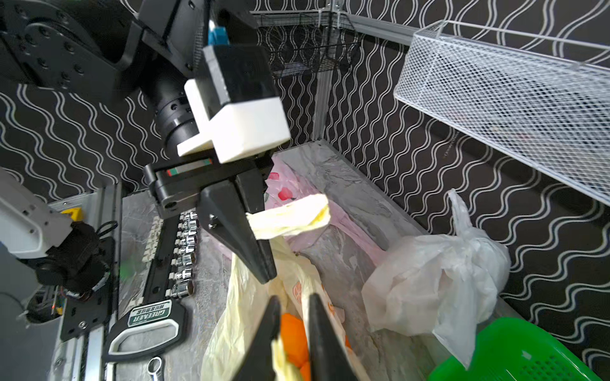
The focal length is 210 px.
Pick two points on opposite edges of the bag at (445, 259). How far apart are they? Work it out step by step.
Real span ~ 26.2 cm
Edge pixels: (412, 335), (467, 211)
Apparent span = sqrt((467 - 412)**2 + (335 - 211)**2) = 136 px
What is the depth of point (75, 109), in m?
0.51
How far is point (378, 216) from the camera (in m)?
0.62
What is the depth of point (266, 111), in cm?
10.2
